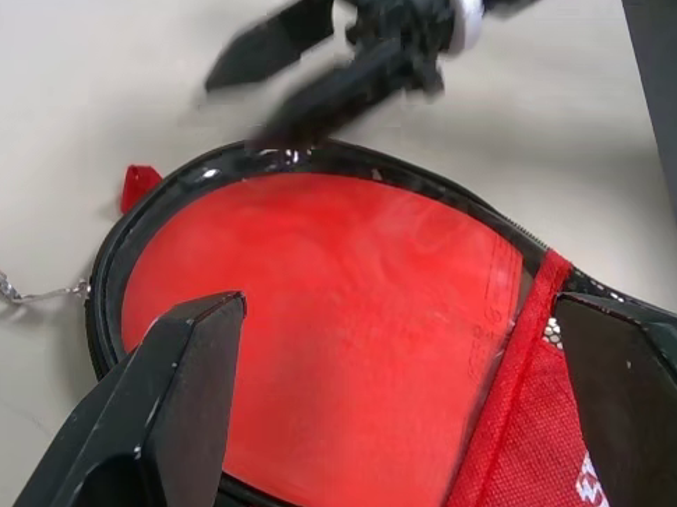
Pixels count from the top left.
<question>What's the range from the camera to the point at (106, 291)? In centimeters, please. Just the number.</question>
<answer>20.6</answer>
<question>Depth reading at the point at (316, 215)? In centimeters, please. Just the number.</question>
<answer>25.3</answer>
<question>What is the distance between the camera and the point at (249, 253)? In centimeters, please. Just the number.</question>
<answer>23.4</answer>
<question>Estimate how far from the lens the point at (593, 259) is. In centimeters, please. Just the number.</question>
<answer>27.4</answer>
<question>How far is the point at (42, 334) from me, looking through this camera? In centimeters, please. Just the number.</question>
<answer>21.5</answer>
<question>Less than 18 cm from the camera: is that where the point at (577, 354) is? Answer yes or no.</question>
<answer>yes</answer>
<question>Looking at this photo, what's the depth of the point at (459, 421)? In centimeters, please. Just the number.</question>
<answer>20.8</answer>
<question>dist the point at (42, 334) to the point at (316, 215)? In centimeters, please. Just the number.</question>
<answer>12.2</answer>
